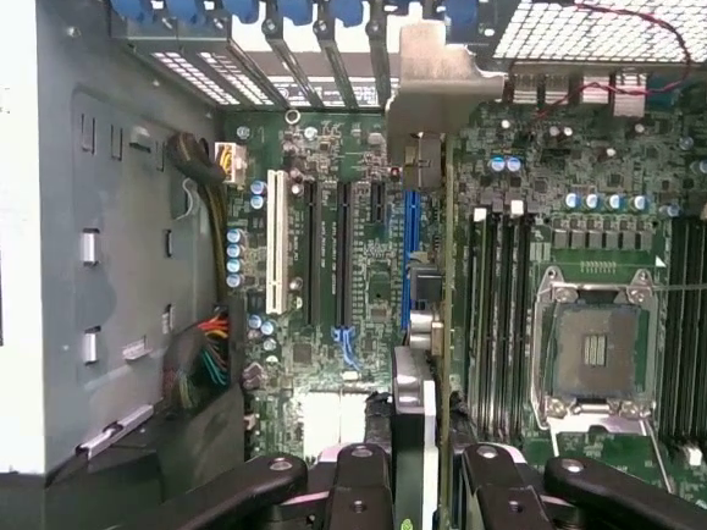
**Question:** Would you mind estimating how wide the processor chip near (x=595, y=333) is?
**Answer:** 4.8 centimetres.

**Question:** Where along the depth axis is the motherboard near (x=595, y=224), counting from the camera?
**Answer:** 29.3 centimetres.

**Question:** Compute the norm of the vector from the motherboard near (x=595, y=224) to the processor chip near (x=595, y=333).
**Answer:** 6.8 centimetres.

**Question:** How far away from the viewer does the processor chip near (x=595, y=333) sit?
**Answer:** 29.7 centimetres.

